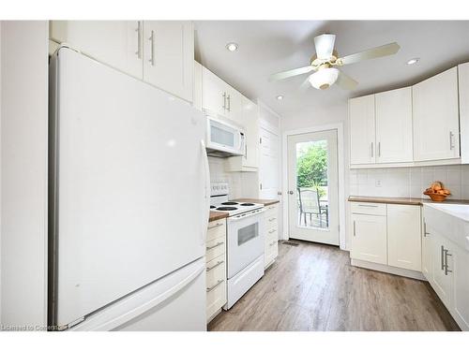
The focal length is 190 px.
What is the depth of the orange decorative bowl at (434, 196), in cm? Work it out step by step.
Edges: (423, 193), (447, 197)
Physical span ≈ 27.3 cm
Apparent span = √((447 - 423)² + (197 - 193)²) = 24 px
Depth = focal length × physical span / apparent span = 190 × 27.3 / 24 = 216.1 cm
